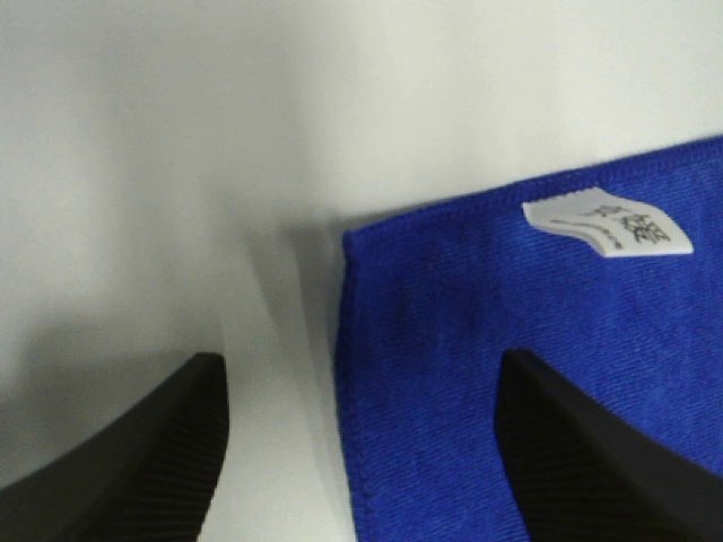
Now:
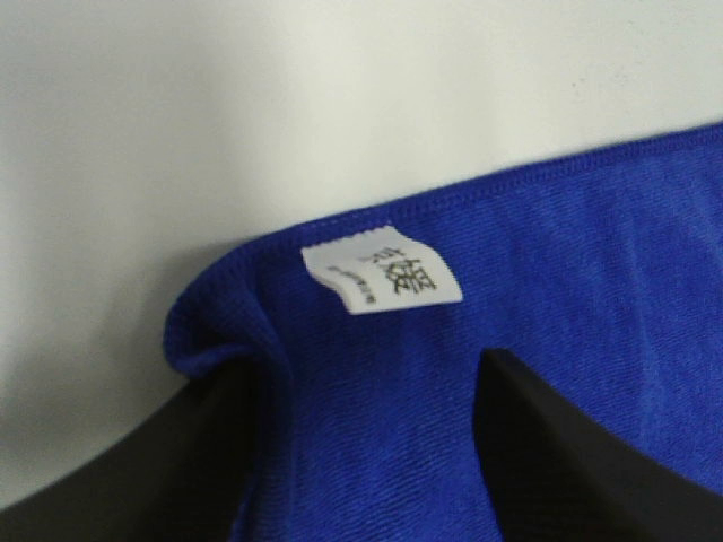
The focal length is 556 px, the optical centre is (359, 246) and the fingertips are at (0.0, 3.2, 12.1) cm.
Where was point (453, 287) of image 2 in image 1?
[684, 240]
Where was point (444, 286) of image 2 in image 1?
[676, 238]
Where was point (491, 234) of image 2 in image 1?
[689, 200]
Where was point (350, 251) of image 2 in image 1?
[568, 207]
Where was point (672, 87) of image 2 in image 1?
out of view
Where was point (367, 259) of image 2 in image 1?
[591, 214]
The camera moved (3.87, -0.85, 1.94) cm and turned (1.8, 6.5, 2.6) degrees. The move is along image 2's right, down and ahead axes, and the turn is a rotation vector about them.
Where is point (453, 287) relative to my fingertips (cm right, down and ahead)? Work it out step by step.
Same point in image 1: (684, 240)
Lens distortion: small
Without the rotation = (684, 240) rotated by (-1.8, -6.5, -2.6) degrees = (604, 245)
Disparity in x = 604 - 453 = 151 px
Pixels from centre = 604 - 359 = 245 px
Depth = (focal length · move right - pixels from centre · move ahead) / disparity = (556 · 3.87 - 245 · 1.94) / 151 = (2151.72 - 475.3) / 151 = 1676.42 / 151 = 11.1 cm
Right of the camera = (x - centre x) · depth / focal length = (453 - 359) · 11.1 / 556 = 1.9 cm
Down from the camera = (y - centre y) · depth / focal length = (287 - 246) · 11.1 / 556 = 0.8 cm
Offset = (right, down, depth) - fingertips = (1.9, 0.8, 11.1) - (0.0, 3.2, 12.1) = (1.9, -2.4, -1.0) cm
Between the fingers? no
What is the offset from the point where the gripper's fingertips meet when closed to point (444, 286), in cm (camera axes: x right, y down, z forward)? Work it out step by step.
Same point in image 1: (676, 238)
Lens distortion: small
Without the rotation = (676, 238) rotated by (-1.8, -6.5, -2.6) degrees = (597, 243)
Disparity in x = 597 - 444 = 153 px
Pixels from centre = 597 - 359 = 238 px
Depth = (focal length · move right - pixels from centre · move ahead) / disparity = (556 · 3.87 - 238 · 1.94) / 153 = (2151.72 - 461.72) / 153 = 1690 / 153 = 11.0 cm
Right of the camera = (x - centre x) · depth / focal length = (444 - 359) · 11.0 / 556 = 1.7 cm
Down from the camera = (y - centre y) · depth / focal length = (286 - 246) · 11.0 / 556 = 0.8 cm
Offset = (right, down, depth) - fingertips = (1.7, 0.8, 11.0) - (0.0, 3.2, 12.1) = (1.7, -2.4, -1.1) cm
Between the fingers? no
